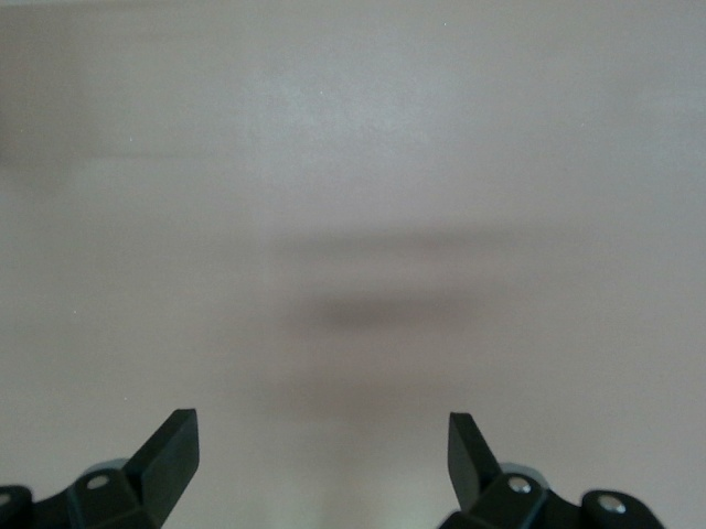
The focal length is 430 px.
the spot at pixel (x=442, y=485) z-depth - 609 mm
sensor-to-spot at pixel (x=0, y=160) distance - 530 mm
distance from camera to the spot at pixel (x=639, y=436) - 583 mm
depth to the spot at pixel (x=317, y=236) - 538 mm
the spot at pixel (x=447, y=345) observed depth - 564 mm
lens-to-spot at pixel (x=317, y=170) distance - 521 mm
